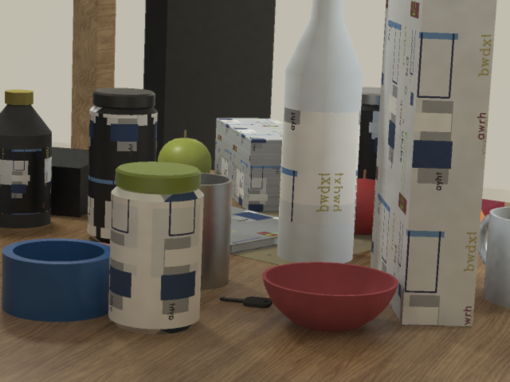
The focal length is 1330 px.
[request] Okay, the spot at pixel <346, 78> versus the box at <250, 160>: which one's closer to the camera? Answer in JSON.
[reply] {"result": "spot at pixel <346, 78>"}
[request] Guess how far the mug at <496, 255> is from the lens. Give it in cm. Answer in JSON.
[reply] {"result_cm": 118}
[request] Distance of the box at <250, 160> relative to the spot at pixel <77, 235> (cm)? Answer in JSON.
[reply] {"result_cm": 24}
